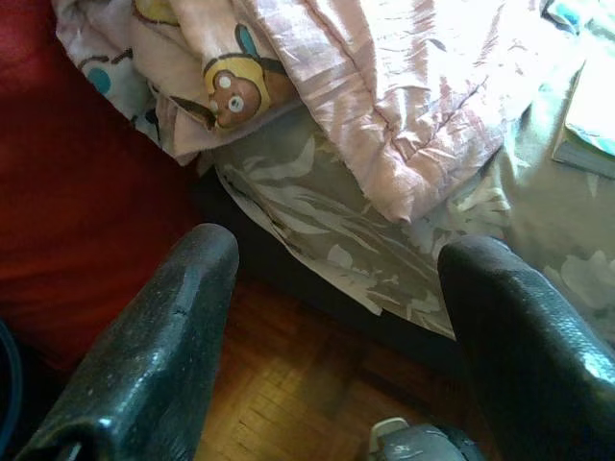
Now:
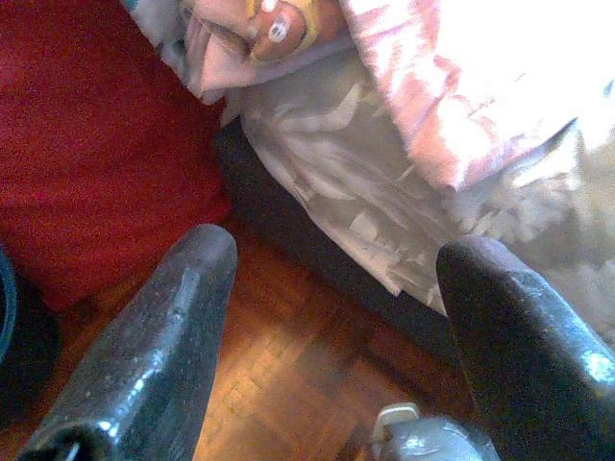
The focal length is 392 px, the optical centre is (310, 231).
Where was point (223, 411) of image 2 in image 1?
[232, 447]
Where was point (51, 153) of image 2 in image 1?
[43, 225]
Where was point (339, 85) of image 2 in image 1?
[297, 139]
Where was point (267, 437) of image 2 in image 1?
out of view
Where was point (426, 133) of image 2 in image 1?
[377, 174]
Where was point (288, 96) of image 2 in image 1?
[255, 150]
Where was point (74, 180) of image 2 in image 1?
[66, 246]
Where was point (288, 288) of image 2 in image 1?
[281, 320]
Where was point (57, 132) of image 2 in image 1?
[46, 205]
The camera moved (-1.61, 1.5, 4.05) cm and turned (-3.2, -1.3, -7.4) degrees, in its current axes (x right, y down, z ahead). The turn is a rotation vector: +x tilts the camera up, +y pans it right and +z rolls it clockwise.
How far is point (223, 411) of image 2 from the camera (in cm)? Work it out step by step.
Match in image 1: (232, 447)
Lens distortion: small
Corrected for the turn = (232, 447) rotated by (3.2, 1.3, 7.4) degrees = (218, 408)
Parallax in x = 218 - 223 = -5 px, too small to triangulate
Estimated depth ≈ 58.2 cm
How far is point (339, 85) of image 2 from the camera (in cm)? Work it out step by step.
Match in image 1: (297, 139)
Lens distortion: small
Corrected for the turn = (297, 139) rotated by (3.2, 1.3, 7.4) degrees = (319, 115)
Parallax in y = 115 - 85 = 30 px
Pixels from centre = 115 - 231 = -116 px
Depth = (focal length * move down - pixels from centre * move ahead) / parallax = (392 * 1.5 - (-116) * 4.05) / 30 = (588 - (-469.8)) / 30 = 1057.8 / 30 = 35.3 cm
